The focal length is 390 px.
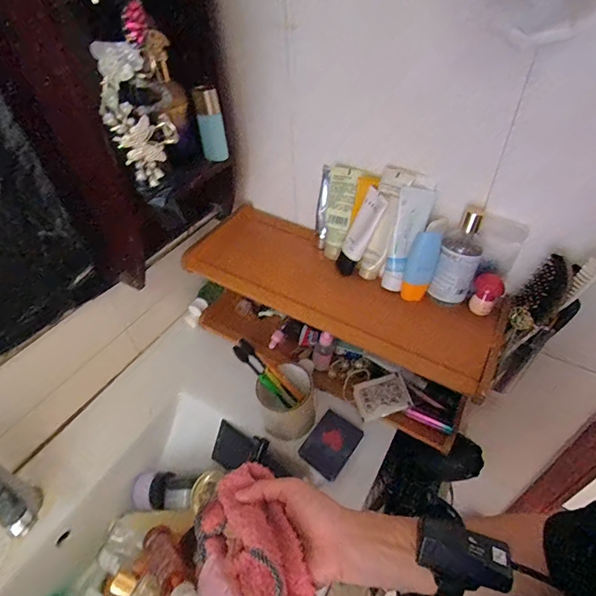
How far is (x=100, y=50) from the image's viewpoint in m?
0.347

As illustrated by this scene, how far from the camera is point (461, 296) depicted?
544 mm

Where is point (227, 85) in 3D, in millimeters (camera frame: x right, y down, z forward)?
(-105, -320, 582)

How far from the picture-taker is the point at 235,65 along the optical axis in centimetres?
55.4

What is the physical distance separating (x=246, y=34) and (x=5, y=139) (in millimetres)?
320

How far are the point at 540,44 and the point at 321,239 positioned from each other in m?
0.385

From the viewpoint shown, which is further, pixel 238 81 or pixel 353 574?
pixel 238 81

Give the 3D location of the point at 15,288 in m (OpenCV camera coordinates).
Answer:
(-0.347, -0.012, 0.489)

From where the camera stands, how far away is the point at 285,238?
2.262 feet

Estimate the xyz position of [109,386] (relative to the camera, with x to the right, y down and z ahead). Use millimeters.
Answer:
(-334, 156, 708)

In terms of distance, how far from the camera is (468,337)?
520 mm

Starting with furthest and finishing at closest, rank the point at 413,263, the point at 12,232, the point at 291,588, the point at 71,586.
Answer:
the point at 71,586
the point at 413,263
the point at 12,232
the point at 291,588

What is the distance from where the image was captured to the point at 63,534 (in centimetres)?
56.6

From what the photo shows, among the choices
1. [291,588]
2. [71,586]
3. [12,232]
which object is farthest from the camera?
[71,586]

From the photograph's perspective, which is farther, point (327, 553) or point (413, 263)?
point (413, 263)

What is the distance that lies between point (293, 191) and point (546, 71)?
0.389 metres

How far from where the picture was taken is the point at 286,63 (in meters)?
0.528

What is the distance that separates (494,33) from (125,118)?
1.191 feet

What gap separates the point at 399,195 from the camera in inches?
20.66

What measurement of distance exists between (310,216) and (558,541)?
533mm

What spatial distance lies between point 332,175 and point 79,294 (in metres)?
0.394

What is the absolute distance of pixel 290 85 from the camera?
0.550 meters
